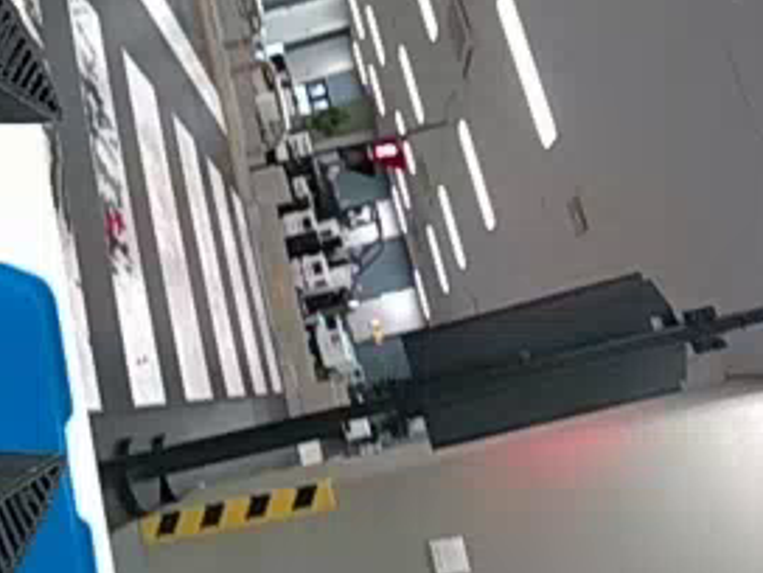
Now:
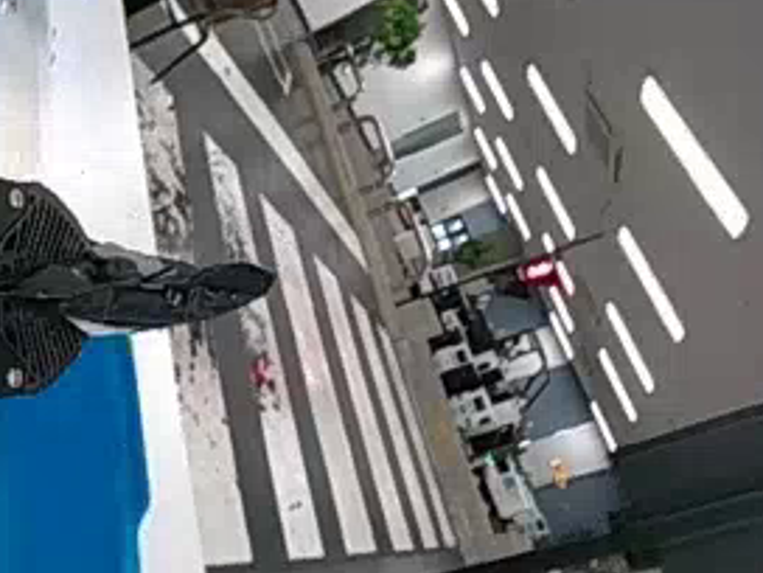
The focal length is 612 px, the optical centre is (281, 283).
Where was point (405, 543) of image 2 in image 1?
[238, 390]
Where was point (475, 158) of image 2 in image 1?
[345, 23]
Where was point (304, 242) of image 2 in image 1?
[162, 99]
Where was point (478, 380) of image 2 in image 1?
[319, 246]
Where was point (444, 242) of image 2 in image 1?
[304, 106]
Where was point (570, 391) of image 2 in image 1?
[399, 260]
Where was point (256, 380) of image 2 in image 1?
[110, 244]
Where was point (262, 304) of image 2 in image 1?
[118, 166]
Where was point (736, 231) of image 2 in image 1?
[547, 142]
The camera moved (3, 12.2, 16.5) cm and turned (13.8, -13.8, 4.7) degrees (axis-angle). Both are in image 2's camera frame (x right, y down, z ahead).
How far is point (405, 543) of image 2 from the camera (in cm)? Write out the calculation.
In image 1: (238, 390)
Lens distortion: small
With the camera's turn undone = (238, 390) rotated by (-13.8, 13.8, -4.7) degrees = (406, 552)
Shift in y = 552 - 543 = 9 px, too small to triangulate
Depth ~ 416.6 cm
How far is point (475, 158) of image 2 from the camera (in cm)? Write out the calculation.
In image 1: (345, 23)
Lens distortion: small
With the camera's turn undone = (345, 23) rotated by (-13.8, 13.8, -4.7) degrees = (475, 166)
Shift in y = 166 - 158 = 8 px, too small to triangulate
Depth ~ 788.1 cm
